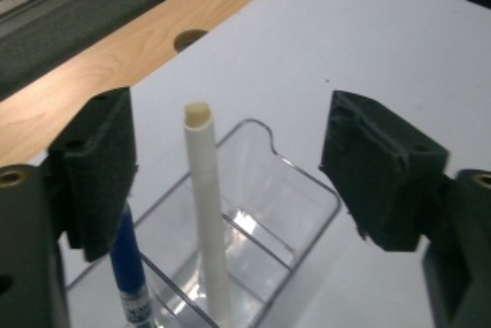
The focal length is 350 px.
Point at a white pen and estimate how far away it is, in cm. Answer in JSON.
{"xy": [204, 197], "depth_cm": 15.5}
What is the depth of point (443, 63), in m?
0.347
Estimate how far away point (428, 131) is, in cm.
29.9
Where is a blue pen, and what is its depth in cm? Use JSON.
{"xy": [131, 270], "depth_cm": 13.4}
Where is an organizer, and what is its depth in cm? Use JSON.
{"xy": [285, 197], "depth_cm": 19.8}
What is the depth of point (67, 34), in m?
1.383
